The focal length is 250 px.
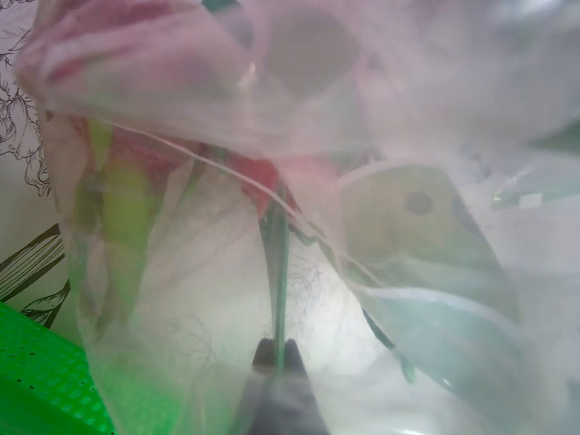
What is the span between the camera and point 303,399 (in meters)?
0.07

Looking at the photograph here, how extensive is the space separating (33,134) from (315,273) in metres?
0.26

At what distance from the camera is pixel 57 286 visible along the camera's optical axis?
0.635 feet

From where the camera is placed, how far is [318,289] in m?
0.21

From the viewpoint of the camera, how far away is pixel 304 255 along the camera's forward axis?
210 millimetres

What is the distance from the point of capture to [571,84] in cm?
23.3

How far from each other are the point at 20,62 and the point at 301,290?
0.30m

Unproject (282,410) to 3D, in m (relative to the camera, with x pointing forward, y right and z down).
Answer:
(0.064, -0.002, 0.046)

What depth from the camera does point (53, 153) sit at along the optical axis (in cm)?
19.6

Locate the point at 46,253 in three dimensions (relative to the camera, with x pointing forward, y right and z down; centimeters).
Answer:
(19.4, -20.0, 2.7)

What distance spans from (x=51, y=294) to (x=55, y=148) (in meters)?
0.11

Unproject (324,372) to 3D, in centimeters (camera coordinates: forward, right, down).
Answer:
(21.1, 2.8, 12.1)

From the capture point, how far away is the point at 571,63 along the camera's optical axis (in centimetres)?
23.4

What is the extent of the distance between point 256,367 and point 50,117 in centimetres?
25.4

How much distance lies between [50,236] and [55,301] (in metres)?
0.05

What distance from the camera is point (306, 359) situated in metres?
0.21

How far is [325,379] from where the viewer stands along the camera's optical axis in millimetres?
211

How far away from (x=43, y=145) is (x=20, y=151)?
0.02 m
